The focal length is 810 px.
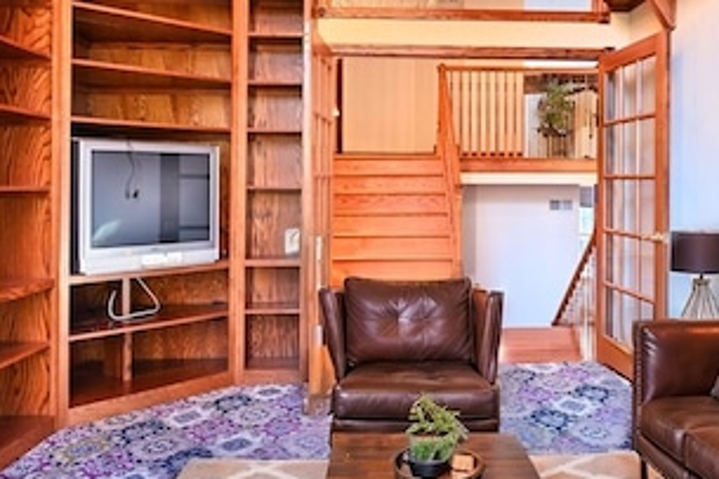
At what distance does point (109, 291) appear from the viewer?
18.6ft

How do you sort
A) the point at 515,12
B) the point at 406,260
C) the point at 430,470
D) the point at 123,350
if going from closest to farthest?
the point at 430,470 → the point at 123,350 → the point at 515,12 → the point at 406,260

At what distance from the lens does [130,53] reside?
5868mm

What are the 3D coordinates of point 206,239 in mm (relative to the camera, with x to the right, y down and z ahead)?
(-1004, -1, 5539)

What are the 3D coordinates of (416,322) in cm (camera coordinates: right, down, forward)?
(32, 45, 448)

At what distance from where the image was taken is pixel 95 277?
4942 mm

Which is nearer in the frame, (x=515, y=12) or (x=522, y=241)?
(x=515, y=12)

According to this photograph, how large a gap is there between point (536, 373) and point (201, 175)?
2.79 metres

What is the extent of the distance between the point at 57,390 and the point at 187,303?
1309 millimetres

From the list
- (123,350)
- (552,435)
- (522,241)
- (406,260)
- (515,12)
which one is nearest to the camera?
(552,435)

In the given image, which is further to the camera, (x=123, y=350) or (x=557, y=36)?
(x=557, y=36)

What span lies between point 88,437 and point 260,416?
946mm

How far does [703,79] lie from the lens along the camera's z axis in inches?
200

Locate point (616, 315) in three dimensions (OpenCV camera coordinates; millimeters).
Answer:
(2026, 593, 6249)

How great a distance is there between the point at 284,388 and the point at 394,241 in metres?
2.80

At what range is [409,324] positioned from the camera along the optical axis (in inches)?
176

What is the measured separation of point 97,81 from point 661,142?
3.73m

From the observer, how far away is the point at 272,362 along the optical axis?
5.99 m

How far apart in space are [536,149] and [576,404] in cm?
576

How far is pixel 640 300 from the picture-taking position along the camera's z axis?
18.7 ft

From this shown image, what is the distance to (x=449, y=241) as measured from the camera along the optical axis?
810 cm

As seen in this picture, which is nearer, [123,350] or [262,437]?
[262,437]

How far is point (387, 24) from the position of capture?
6.45 meters
